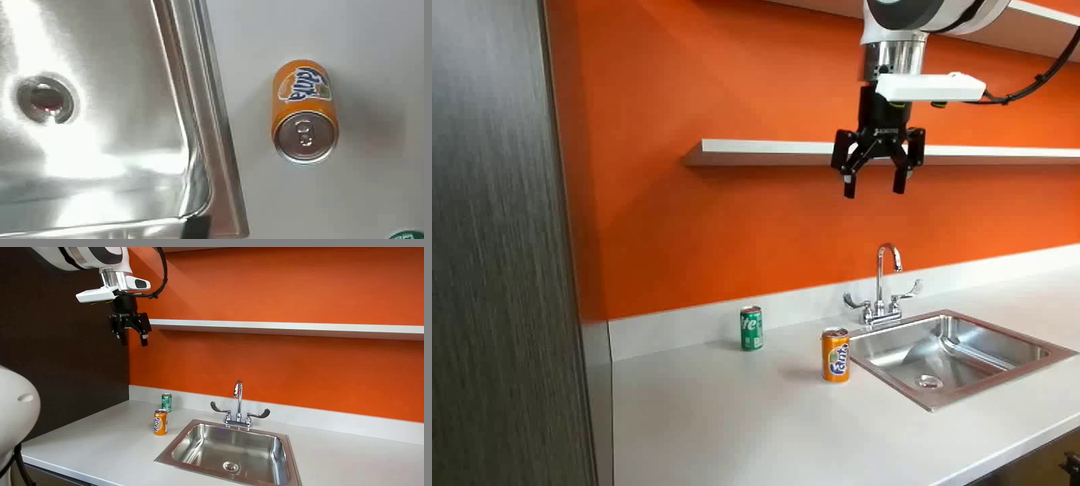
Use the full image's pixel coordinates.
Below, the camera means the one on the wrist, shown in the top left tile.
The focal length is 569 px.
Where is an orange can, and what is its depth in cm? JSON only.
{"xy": [305, 112], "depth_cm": 47.7}
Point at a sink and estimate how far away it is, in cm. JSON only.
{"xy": [106, 69], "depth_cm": 66.7}
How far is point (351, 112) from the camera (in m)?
0.577
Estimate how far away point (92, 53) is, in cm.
65.7
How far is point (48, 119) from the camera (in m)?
0.712
